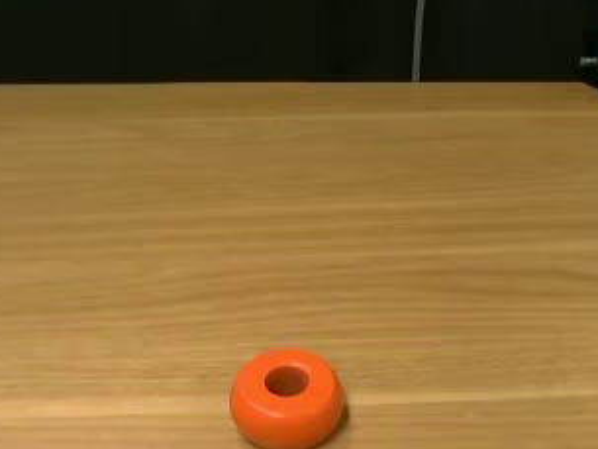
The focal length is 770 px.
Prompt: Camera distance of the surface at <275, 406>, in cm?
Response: 28.3 cm.

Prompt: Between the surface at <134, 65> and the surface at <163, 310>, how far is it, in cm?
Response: 39.2 cm.

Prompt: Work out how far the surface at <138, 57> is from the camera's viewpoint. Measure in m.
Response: 0.696 m.

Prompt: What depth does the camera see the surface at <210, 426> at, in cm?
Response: 30.2 cm.

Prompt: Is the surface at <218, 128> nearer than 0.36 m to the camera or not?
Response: No.

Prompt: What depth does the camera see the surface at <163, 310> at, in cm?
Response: 36.4 cm.

